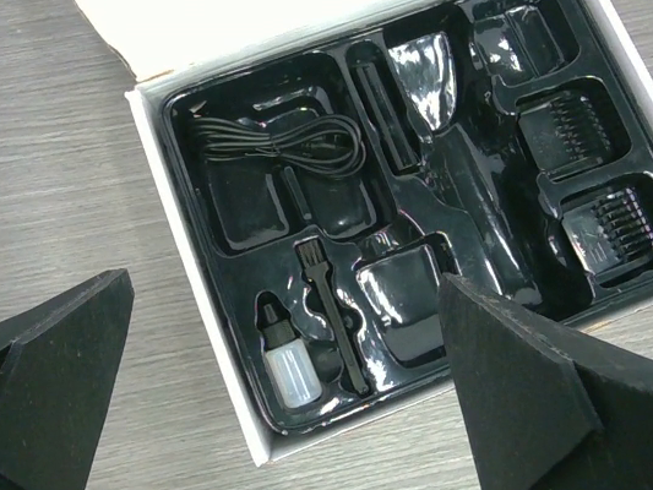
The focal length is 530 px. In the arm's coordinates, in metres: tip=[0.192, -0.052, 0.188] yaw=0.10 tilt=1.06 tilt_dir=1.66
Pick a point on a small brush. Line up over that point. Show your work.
Small brush: at (309, 250)
Spot straight below the gripper: (282, 298)
Gap right in the picture ~ 0.014 m
Gap up in the picture ~ 0.025 m
Picture right, in the arm's axes = (cos(yaw), sin(yaw)) = (cos(0.10), sin(0.10)) = (0.995, 0.100)
Picture up, in the arm's axes = (-sin(yaw), cos(yaw)) = (-0.100, 0.995)
Move = gap right * picture right + gap up * picture up = 0.014 * (0.995, 0.100) + 0.025 * (-0.100, 0.995) = (0.011, 0.026) m
New position = tip + move = (0.192, -0.052) + (0.011, 0.026) = (0.203, -0.026) m
Distance to move = sqrt(0.011**2 + 0.026**2) = 0.028 m
Lined up before moving (within 0.02 m)? 0.028 >= 0.02, so no
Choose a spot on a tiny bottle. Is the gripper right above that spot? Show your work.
Tiny bottle: at (287, 358)
Spot straight below the gripper: (282, 298)
Gap right in the picture ~ 0.002 m
Gap up in the picture ~ -0.030 m
Picture right, in the arm's axes = (cos(yaw), sin(yaw)) = (cos(0.10), sin(0.10)) = (0.995, 0.100)
Picture up, in the arm's axes = (-sin(yaw), cos(yaw)) = (-0.100, 0.995)
Move = gap right * picture right + gap up * picture up = 0.002 * (0.995, 0.100) + (-0.030) * (-0.100, 0.995) = (0.005, -0.030) m
New position = tip + move = (0.192, -0.052) + (0.005, -0.030) = (0.197, -0.082) m
Distance to move = sqrt(0.005**2 + (-0.030)**2) = 0.030 m
Lined up (within 0.02 m)? 0.030 >= 0.02, so no
